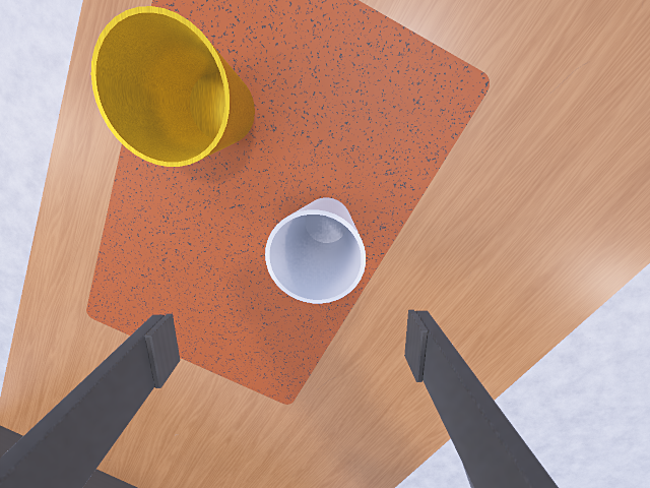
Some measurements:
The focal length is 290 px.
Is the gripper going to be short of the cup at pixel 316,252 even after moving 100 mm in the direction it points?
yes
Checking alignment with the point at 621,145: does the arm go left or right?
right
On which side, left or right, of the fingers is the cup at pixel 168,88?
left
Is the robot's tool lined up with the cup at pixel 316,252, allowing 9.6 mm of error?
no
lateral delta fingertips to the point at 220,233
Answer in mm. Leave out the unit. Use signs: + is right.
-93
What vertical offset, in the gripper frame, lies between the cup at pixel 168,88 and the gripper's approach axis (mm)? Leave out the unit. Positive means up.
121
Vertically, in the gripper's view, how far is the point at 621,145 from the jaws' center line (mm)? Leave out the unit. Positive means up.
77
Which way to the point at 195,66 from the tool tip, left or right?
left
